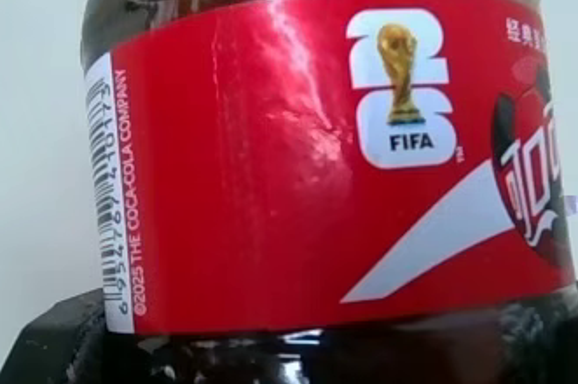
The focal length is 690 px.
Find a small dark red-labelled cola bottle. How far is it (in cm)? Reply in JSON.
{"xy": [337, 267], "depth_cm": 6.9}
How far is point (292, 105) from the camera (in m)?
0.07
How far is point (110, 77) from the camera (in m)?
0.08
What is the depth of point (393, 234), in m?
0.07
